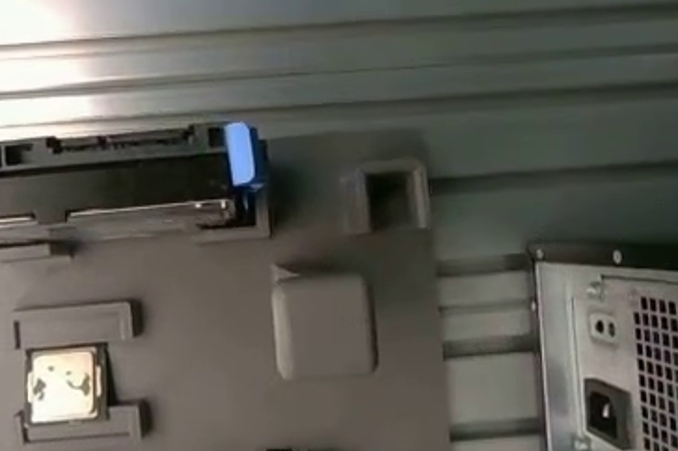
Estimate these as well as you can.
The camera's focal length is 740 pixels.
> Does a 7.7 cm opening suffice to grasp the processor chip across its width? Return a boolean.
true
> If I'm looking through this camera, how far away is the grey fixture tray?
approximately 34.7 cm
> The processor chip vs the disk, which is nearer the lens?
the disk
